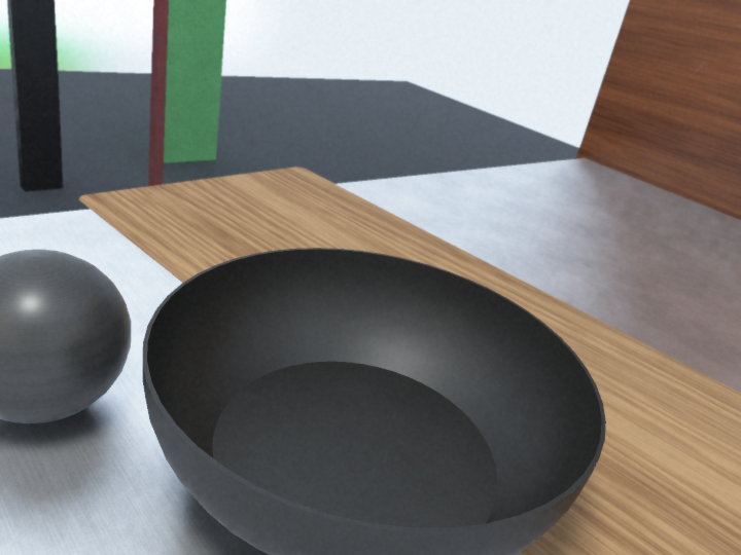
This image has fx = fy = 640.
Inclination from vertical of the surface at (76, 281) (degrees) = 60 deg
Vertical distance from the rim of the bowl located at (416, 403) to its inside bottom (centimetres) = 4.9 cm
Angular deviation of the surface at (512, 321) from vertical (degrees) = 5 deg
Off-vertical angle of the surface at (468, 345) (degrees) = 30 deg
